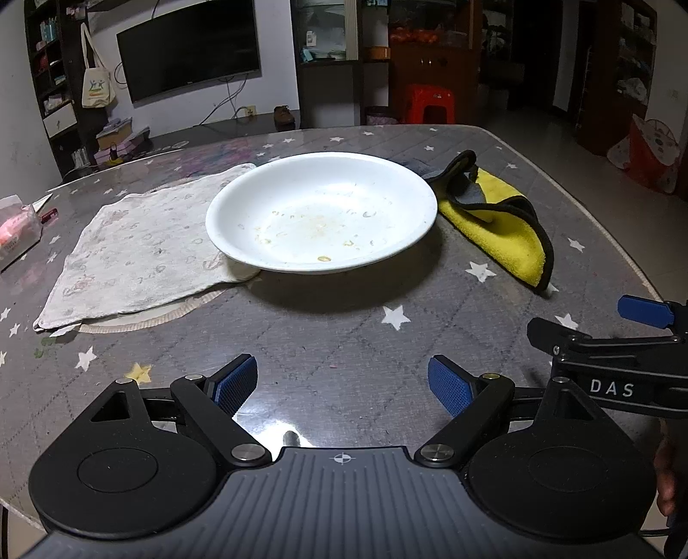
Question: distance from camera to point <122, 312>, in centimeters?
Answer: ~25.7 cm

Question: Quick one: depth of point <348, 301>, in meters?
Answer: ~0.258 m

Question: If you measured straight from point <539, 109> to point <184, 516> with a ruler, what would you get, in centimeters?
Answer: ~525.8 cm

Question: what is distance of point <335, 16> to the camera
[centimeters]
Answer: ~143.2 cm

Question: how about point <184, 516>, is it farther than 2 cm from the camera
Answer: Yes

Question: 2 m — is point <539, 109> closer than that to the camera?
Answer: No

